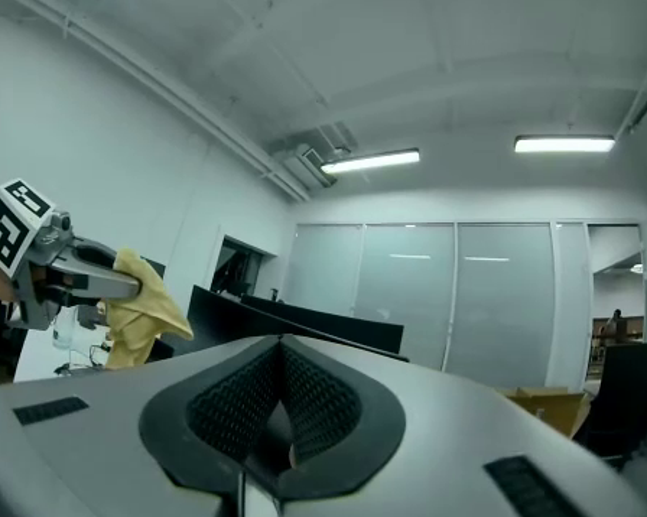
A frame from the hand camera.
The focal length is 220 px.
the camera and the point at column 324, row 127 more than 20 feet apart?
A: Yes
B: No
B
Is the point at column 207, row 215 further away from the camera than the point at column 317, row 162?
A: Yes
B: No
B
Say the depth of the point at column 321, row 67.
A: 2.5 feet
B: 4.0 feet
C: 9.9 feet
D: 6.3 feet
D
